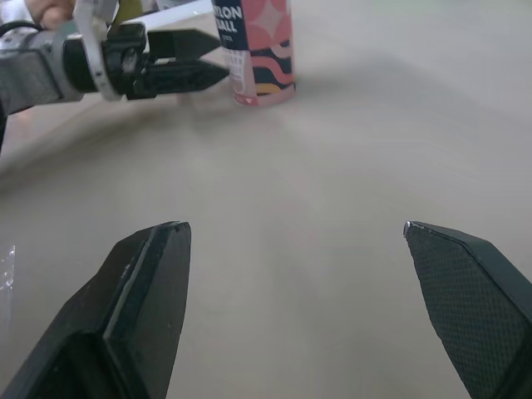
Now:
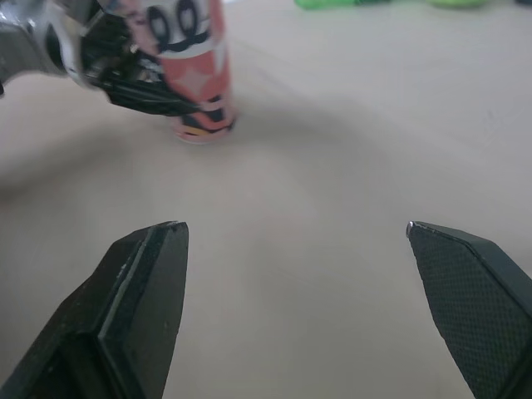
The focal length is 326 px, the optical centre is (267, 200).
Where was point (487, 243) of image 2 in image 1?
on the gripper
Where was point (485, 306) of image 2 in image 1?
on the gripper
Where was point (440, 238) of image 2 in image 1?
on the gripper
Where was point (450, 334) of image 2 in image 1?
on the gripper
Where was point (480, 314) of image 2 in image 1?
on the gripper
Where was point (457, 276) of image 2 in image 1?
on the gripper
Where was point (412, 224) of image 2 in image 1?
on the gripper
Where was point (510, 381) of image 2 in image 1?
on the gripper
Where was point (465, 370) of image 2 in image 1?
on the gripper
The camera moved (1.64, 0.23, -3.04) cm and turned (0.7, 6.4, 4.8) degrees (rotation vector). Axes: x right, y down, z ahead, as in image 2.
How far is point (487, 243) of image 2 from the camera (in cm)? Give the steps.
Match in image 1: it moves with the camera, so can't triangulate
Depth by eye ≈ 7.5 cm
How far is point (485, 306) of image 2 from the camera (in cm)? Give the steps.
Match in image 1: it moves with the camera, so can't triangulate
Depth by eye ≈ 6.7 cm
